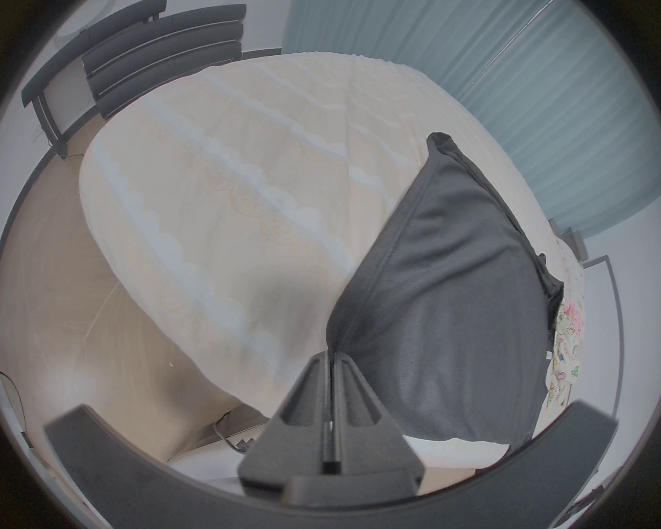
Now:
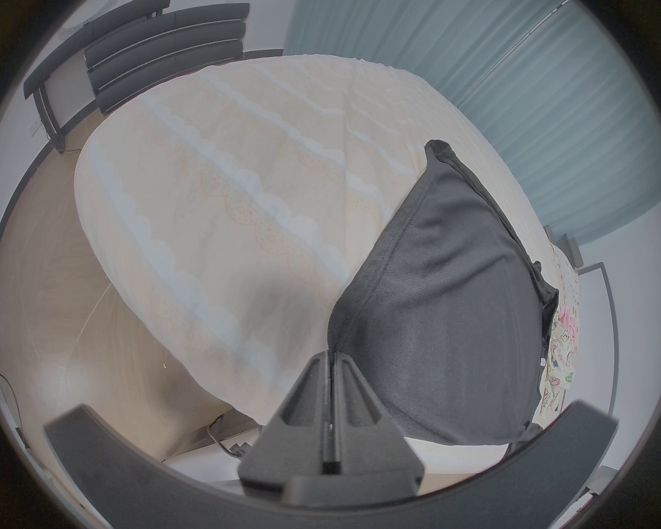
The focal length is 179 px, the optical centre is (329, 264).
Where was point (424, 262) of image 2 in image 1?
[429, 251]
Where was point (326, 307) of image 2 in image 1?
[332, 296]
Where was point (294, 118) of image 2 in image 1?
[296, 115]
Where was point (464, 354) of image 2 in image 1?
[471, 345]
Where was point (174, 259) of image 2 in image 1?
[181, 251]
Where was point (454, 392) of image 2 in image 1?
[462, 383]
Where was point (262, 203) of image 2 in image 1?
[267, 195]
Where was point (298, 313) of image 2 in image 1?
[305, 302]
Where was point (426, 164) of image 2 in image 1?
[428, 156]
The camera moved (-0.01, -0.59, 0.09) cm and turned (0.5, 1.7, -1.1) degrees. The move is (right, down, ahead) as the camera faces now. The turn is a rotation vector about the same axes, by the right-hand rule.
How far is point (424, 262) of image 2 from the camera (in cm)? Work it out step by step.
Match in image 1: (429, 251)
Lens distortion: too large to triangulate
Estimated depth ≈ 13.7 cm
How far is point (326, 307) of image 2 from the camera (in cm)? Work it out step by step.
Match in image 1: (332, 296)
Lens distortion: small
Corrected for the turn = (332, 296) rotated by (-0.5, -1.7, 1.1) degrees = (326, 298)
Shift in y = 298 - 307 = -9 px, too small to triangulate
Estimated depth ≈ 11.1 cm
